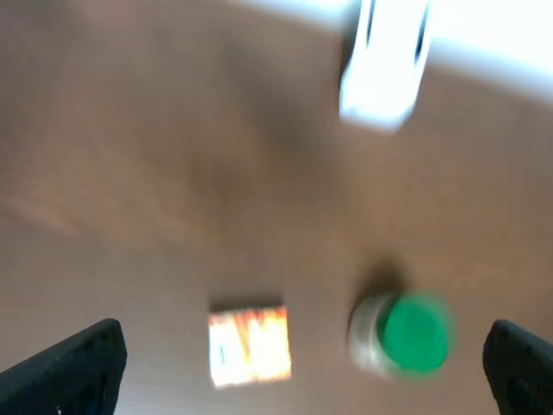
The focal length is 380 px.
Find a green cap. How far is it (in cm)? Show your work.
Location: (414, 333)
Opposite edges: (415, 295), (415, 375)
Size in the image = 375 − 295 = 80 px
True size ≈ 6.6 cm
Depth = focal length × true size ÷ size in the image = 380 × 6.6 ÷ 80 = 31.4 cm
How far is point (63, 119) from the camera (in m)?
0.368
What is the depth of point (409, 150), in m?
0.473
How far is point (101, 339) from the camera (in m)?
0.085
